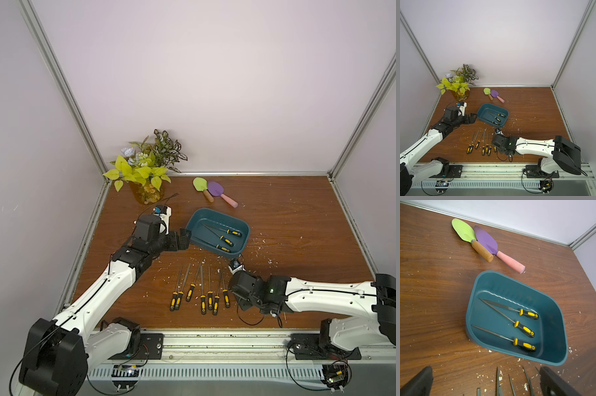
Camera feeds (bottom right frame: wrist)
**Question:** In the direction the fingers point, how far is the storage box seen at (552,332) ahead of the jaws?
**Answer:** 17.2 cm.

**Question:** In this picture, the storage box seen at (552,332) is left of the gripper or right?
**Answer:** Right.

